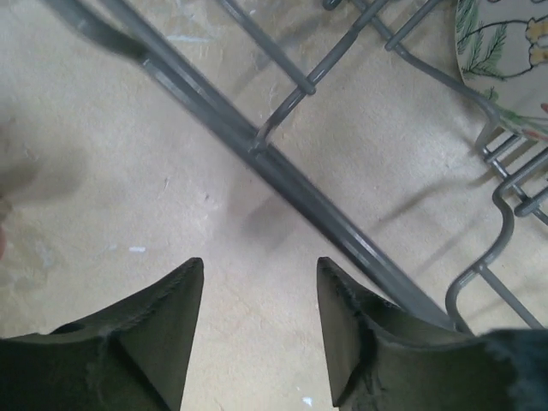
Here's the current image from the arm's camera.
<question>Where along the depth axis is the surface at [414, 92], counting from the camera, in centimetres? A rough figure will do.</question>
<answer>Roughly 15 centimetres from the viewpoint.</answer>
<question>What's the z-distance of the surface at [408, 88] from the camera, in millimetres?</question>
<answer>150 millimetres from the camera.</answer>
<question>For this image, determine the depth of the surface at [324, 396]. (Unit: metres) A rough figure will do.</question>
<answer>About 0.22 metres from the camera.</answer>
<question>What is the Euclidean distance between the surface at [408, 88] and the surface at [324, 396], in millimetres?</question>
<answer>Around 196 millimetres, point to point.</answer>
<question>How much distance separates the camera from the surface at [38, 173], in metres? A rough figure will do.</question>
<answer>It's about 0.17 metres away.</answer>
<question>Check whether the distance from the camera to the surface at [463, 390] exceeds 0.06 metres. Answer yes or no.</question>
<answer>No.</answer>
